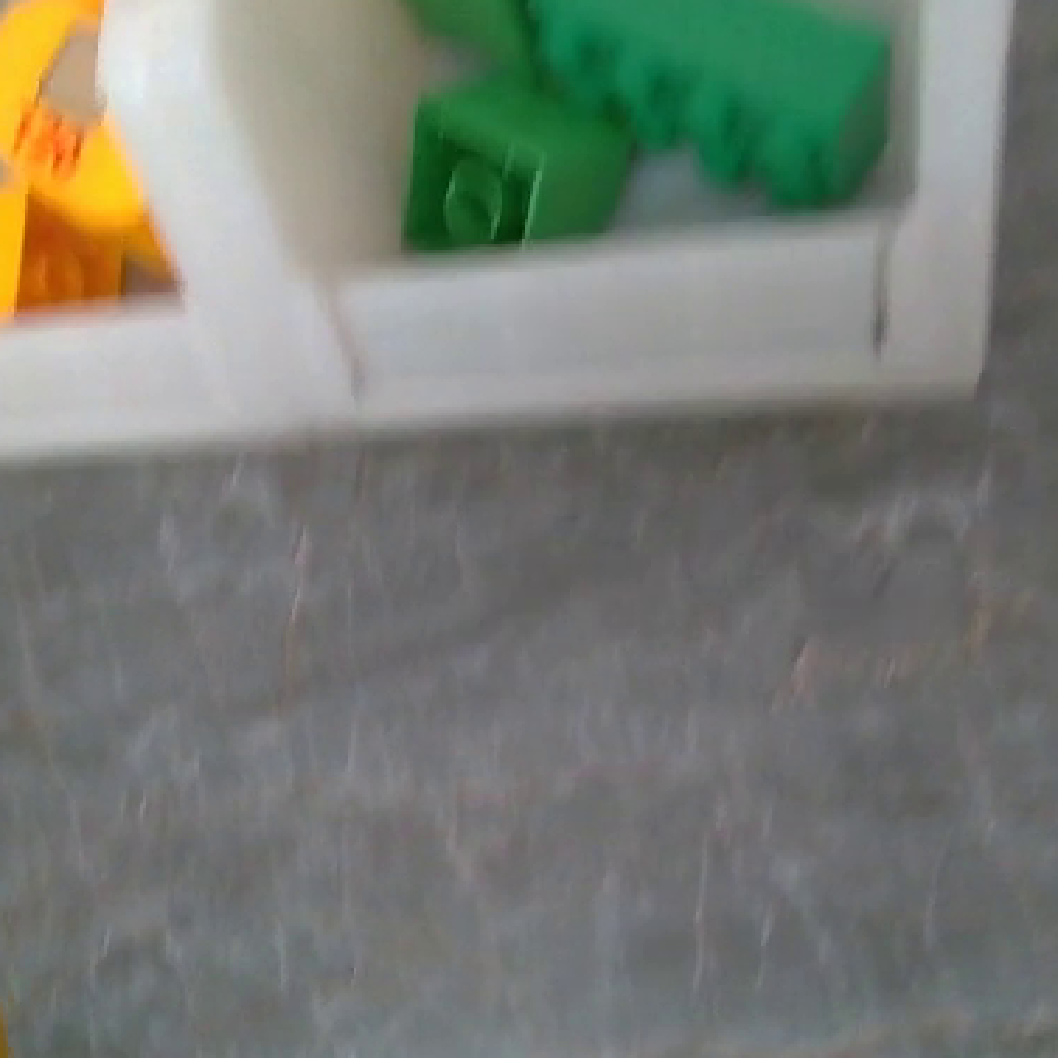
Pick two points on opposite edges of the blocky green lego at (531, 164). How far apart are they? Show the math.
Physical size ≈ 4.2 cm
Edge pixels: (413, 164), (630, 164)
Apparent size = 630 - 413 = 217 px
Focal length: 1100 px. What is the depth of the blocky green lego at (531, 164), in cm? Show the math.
Depth = focal length · physical size / apparent size = 1100 · 4.2 / 217 = 21.3 cm
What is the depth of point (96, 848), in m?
0.242
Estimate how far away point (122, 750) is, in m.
0.243
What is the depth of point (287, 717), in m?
0.232
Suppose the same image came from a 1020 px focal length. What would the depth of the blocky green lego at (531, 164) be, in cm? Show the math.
Depth = focal length · physical size / apparent size = 1020 · 4.2 / 217 = 19.7 cm
